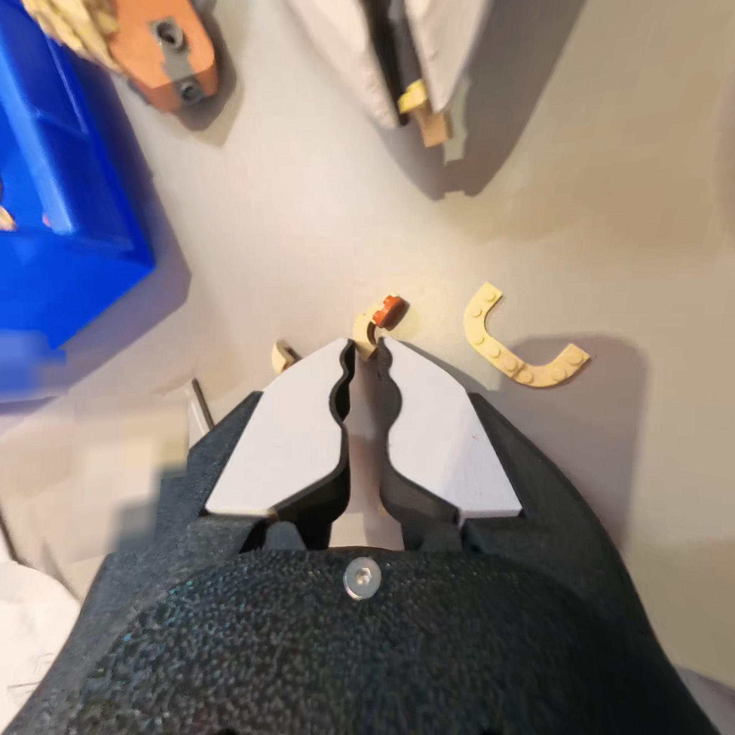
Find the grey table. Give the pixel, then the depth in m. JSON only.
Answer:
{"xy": [318, 238], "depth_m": 0.151}

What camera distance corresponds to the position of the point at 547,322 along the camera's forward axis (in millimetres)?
122

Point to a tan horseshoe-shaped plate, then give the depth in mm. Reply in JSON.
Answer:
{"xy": [509, 357], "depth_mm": 125}

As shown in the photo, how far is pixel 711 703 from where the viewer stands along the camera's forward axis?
4.44 inches

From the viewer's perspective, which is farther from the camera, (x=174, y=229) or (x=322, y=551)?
(x=174, y=229)

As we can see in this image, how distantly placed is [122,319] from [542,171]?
0.806ft

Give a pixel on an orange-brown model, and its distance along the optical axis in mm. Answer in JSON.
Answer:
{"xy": [167, 59], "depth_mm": 143}

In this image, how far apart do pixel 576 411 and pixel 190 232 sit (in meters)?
0.214

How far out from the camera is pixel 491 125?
0.122m

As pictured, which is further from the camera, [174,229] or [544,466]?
[174,229]

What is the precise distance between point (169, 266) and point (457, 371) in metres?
0.176

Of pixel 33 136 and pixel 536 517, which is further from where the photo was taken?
pixel 33 136

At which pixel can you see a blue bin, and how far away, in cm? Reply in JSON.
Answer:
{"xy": [59, 199], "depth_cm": 13.5}

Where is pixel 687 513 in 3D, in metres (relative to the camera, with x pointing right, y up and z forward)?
(0.115, -0.053, 0.111)

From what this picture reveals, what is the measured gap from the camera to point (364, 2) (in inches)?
2.77

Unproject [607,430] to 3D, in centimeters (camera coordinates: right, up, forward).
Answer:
(9.1, -2.4, 11.7)

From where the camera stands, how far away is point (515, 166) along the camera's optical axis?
0.121 m

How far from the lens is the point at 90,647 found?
0.045 meters

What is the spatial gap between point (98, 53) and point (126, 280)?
102 millimetres

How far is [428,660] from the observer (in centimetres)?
4.1

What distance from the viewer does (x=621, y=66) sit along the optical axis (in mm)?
108
